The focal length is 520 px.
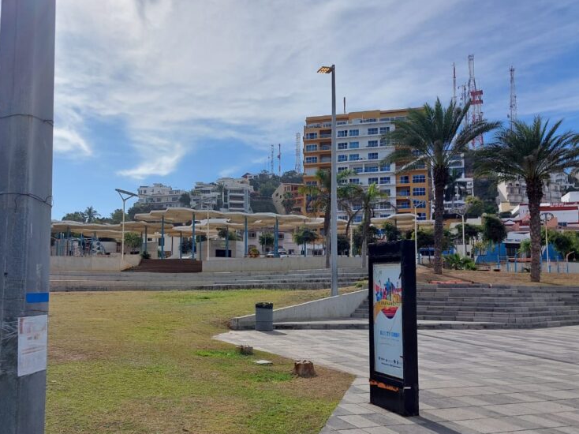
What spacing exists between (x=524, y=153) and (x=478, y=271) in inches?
310

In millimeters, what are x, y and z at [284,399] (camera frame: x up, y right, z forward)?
(-2471, -70, 6844)

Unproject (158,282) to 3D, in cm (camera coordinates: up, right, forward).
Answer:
(-390, -784, 3041)

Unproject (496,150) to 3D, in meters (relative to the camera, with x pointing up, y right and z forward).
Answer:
(3.45, 10.85, 27.81)

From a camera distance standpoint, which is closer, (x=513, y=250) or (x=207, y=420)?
(x=207, y=420)

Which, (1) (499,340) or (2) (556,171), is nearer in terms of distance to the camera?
(1) (499,340)

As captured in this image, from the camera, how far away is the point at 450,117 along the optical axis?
28344 millimetres

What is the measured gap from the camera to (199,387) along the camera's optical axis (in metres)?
7.21

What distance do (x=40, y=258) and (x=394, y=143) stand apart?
28.5m

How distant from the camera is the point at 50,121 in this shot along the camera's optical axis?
9.26 ft

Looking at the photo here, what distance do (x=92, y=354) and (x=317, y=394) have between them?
4.46 metres

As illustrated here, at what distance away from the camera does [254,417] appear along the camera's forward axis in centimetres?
586

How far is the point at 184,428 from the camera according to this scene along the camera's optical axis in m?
5.26

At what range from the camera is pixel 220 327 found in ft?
51.3

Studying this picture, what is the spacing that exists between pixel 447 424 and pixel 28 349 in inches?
200

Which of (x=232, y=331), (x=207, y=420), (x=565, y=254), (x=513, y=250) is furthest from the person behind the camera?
(x=513, y=250)

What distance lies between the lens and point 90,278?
106 feet

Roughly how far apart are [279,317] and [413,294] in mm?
11950

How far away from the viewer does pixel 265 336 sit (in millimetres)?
14579

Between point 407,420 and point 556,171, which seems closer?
point 407,420

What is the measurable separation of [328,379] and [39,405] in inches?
252

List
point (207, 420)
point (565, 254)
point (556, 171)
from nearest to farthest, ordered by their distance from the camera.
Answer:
point (207, 420), point (556, 171), point (565, 254)

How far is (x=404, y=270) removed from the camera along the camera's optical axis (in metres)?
6.50
